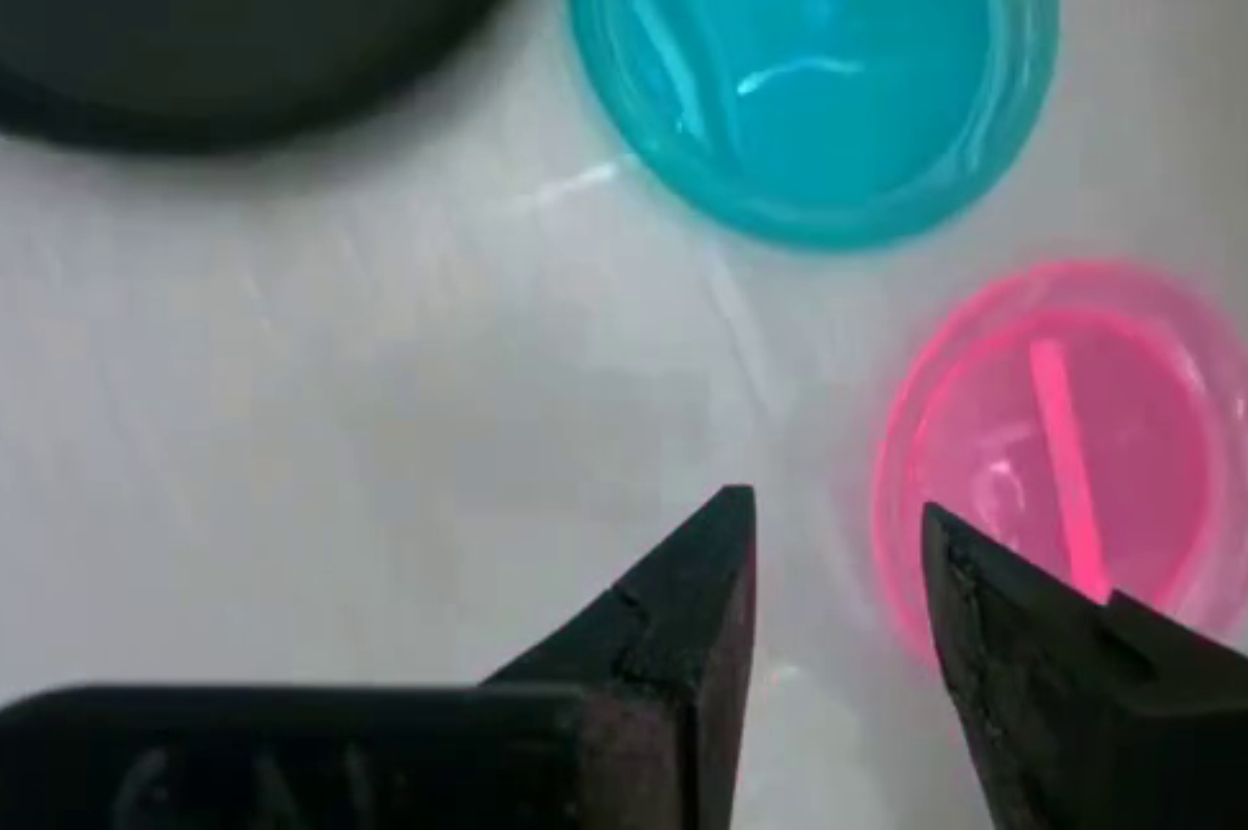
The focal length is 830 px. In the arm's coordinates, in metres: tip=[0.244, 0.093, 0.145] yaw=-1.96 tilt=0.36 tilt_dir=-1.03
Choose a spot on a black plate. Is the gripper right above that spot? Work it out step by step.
Black plate: pixel (142, 26)
Going straight down, the gripper lands at: (672, 399)
Error right in the picture ≈ -0.140 m
Error up in the picture ≈ 0.101 m
Picture right, in the arm's axes = (cos(yaw), sin(yaw)) = (cos(-1.96), sin(-1.96)) = (-0.379, -0.925)
Picture up, in the arm's axes = (-sin(yaw), cos(yaw)) = (0.925, -0.379)
Move = error right · picture right + error up · picture up = -0.140 · (-0.379, -0.925) + 0.101 · (0.925, -0.379) = (0.146, 0.091) m
Goal = tip + move = (0.244, 0.093) + (0.146, 0.091) = (0.390, 0.184) m
Length of the move = √(0.146² + 0.091²) = 0.172 m
Lined up (within 0.02 m)? 0.172 ≥ 0.02, so no
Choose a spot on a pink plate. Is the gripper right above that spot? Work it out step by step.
Pink plate: pixel (1082, 416)
Going straight down, the gripper lands at: (672, 399)
Error right in the picture ≈ 0.148 m
Error up in the picture ≈ -0.010 m
Picture right, in the arm's axes = (cos(yaw), sin(yaw)) = (cos(-1.96), sin(-1.96)) = (-0.379, -0.925)
Picture up, in the arm's axes = (-sin(yaw), cos(yaw)) = (0.925, -0.379)
Move = error right · picture right + error up · picture up = 0.148 · (-0.379, -0.925) + (-0.010) · (0.925, -0.379) = (-0.065, -0.133) m
Goal = tip + move = (0.244, 0.093) + (-0.065, -0.133) = (0.179, -0.040) m
Length of the move = √((-0.065)² + (-0.133)²) = 0.148 m
Lined up (within 0.02 m)? 0.148 ≥ 0.02, so no
